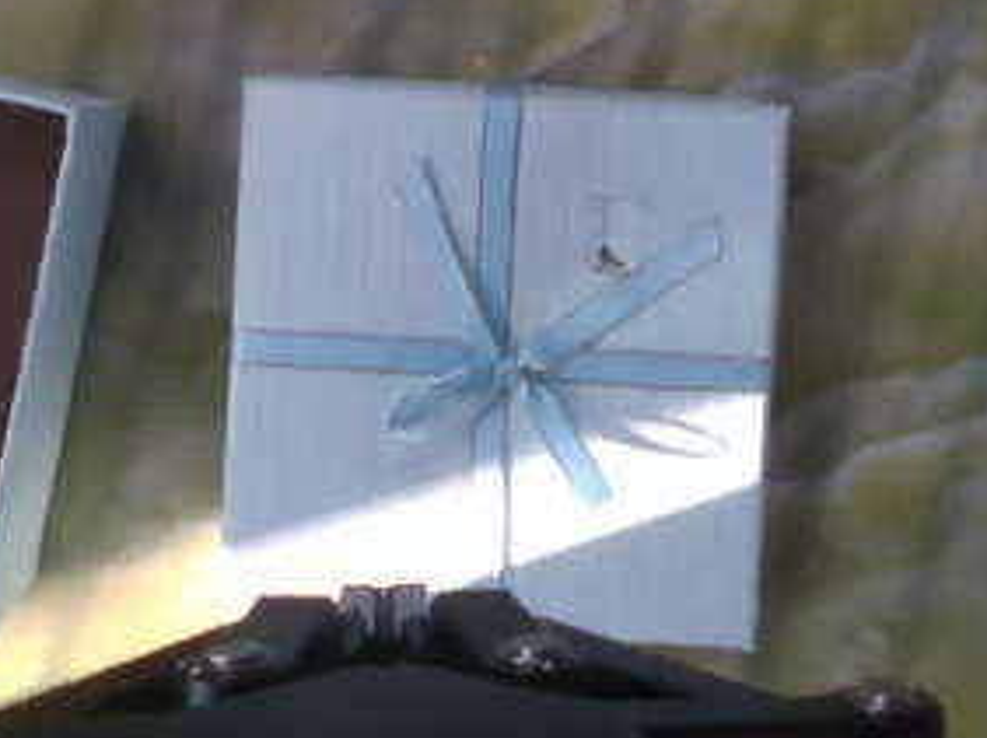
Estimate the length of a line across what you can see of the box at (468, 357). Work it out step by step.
Physical span ≈ 13.9 cm
Edge pixels: (237, 343), (768, 376)
Span in the image = sqrt((768 - 237)^2 + (376 - 343)^2) = 532 px
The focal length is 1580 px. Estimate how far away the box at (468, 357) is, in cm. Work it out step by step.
Depth = focal length * physical span / span in the image = 1580 * 13.9 / 532 = 41.3 cm
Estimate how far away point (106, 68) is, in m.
0.440
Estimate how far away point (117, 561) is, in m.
0.450
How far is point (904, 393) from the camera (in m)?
0.449
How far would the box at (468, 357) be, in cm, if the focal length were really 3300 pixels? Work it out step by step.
Depth = focal length * physical span / span in the image = 3300 * 13.9 / 532 = 86.2 cm
